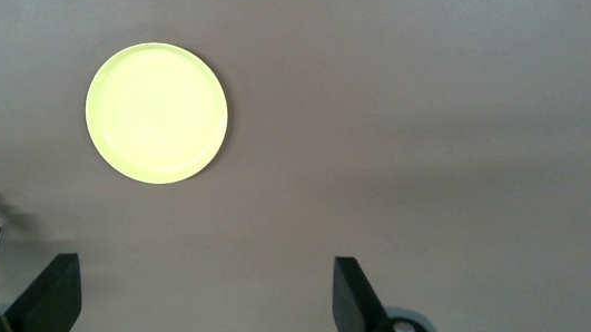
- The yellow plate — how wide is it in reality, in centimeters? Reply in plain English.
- From the image, the width of the yellow plate is estimated at 18.4 centimeters.
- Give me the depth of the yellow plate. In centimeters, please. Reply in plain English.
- The distance from the camera to the yellow plate is 56.1 centimeters.
